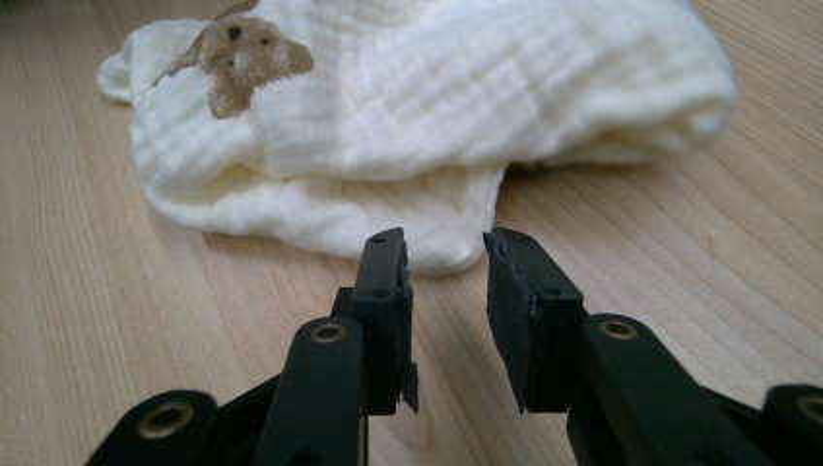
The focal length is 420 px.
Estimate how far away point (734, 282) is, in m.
0.121
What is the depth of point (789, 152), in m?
0.137
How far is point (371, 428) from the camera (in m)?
0.117
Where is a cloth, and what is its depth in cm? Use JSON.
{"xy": [338, 117], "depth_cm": 13.3}
